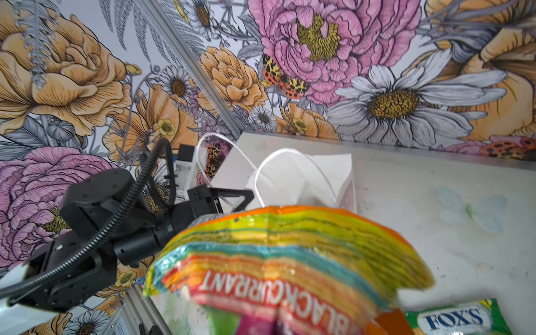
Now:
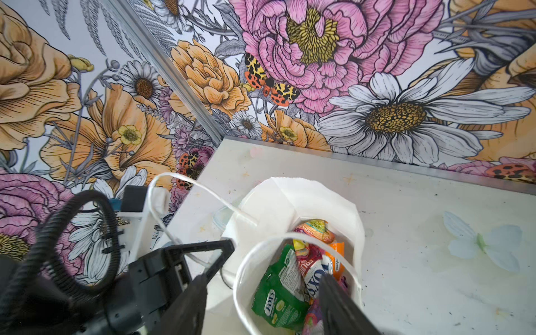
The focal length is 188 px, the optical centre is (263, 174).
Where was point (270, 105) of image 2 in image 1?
[284, 98]
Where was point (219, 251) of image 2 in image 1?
[243, 197]
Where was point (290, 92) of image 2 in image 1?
[301, 86]
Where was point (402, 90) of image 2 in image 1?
[396, 78]
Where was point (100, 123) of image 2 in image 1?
[145, 117]
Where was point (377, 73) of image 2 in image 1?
[373, 65]
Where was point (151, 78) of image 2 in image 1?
[183, 80]
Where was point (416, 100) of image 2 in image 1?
[409, 87]
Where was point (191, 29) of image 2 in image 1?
[218, 37]
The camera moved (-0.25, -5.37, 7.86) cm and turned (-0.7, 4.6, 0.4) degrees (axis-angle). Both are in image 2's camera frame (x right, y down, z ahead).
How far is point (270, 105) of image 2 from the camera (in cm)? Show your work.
In image 1: (284, 98)
Lens distortion: small
With the camera's turn undone = (284, 98) rotated by (0.7, -4.6, -0.4) degrees = (268, 96)
Disparity in y = 96 − 105 = -9 px, too small to triangulate
Depth by eye ≈ 53.0 cm
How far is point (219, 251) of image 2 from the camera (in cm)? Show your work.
In image 1: (243, 197)
Lens distortion: small, but non-square pixels can throw off triangulation
Depth by eye ≈ 24.3 cm
